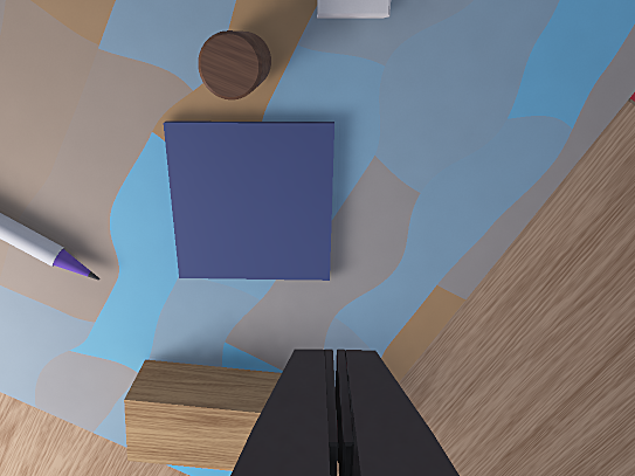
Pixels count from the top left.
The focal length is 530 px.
Query: Determine the axial distance between the fingertips and the tile at 252,198. Use cm. Round it.
Result: 21
Query: What planar move lines the claw up with the block at 193,413, no forward motion? Use cm. Round it.
Result: left by 8, then down by 16
Query: For the marker at 14,233, what's the left/right correction for the gripper? Use cm. Round it.
Result: left by 19
Query: How far forward of the tool tip is the cylinder at 234,63, along the tool axis? Use cm. Round it.
Result: 16
Query: With a tolerance of 2 cm, is the gripper pointed at the tile at 252,198? Reply YES or NO.
Result: NO
Query: Could you estimate how far the marker at 14,233 is from the camera? Use cm. Round it.
Result: 33
